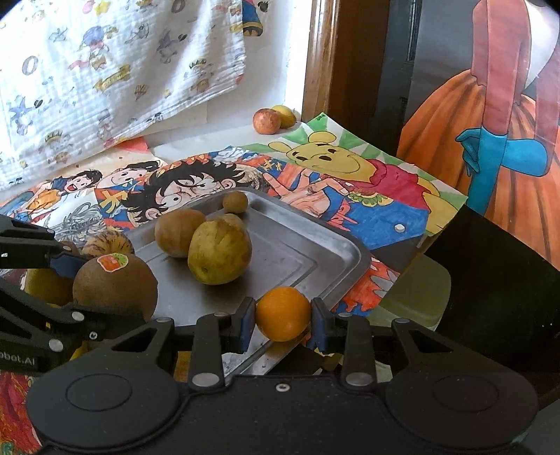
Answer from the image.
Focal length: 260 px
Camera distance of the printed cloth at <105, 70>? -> Approximately 0.290 metres.
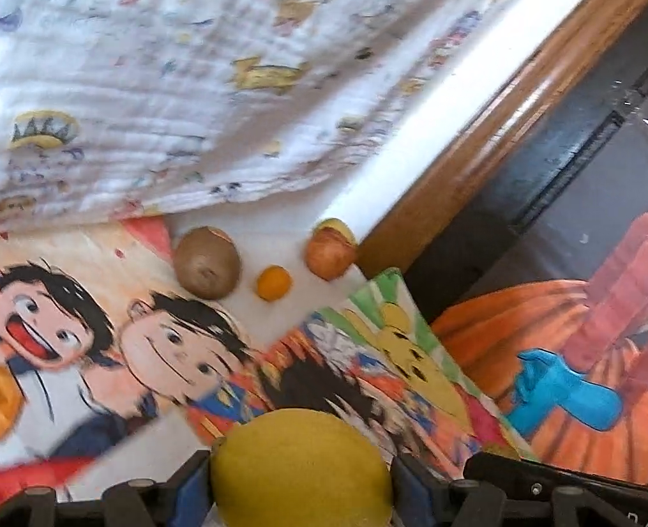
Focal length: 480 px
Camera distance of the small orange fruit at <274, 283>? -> Approximately 0.423 metres.
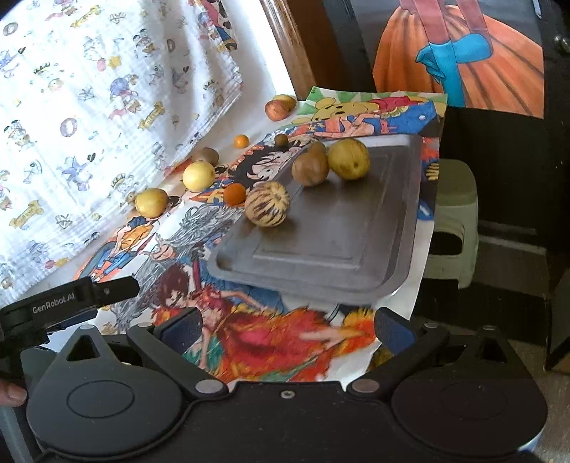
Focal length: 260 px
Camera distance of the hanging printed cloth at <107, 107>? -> Approximately 0.352 metres.
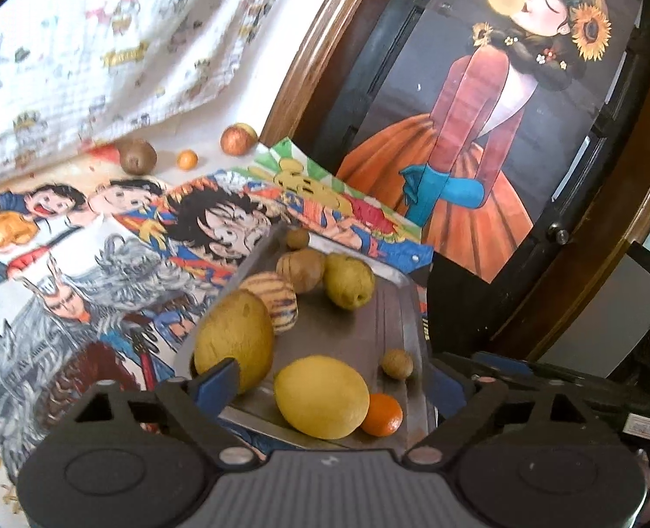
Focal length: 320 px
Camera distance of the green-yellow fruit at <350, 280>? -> Approximately 0.312 metres.
